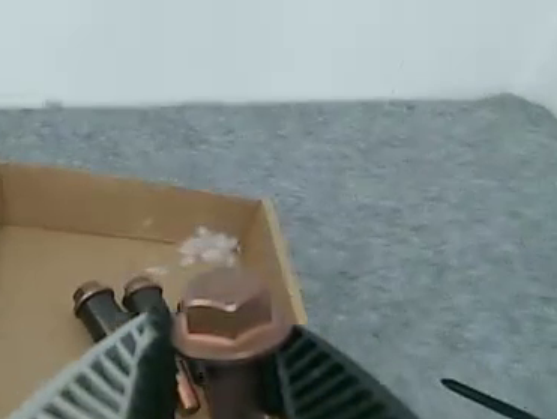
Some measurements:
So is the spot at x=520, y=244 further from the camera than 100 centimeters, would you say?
nope
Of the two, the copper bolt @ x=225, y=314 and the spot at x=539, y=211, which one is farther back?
The spot at x=539, y=211 is the farther one.
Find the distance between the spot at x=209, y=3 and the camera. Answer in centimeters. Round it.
Depth: 49 centimeters.
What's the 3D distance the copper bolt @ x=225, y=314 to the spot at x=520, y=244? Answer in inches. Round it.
Straight line: 17 inches.
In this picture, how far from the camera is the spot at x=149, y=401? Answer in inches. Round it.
About 4 inches from the camera.
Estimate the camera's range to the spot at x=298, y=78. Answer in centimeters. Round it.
About 58 centimeters.
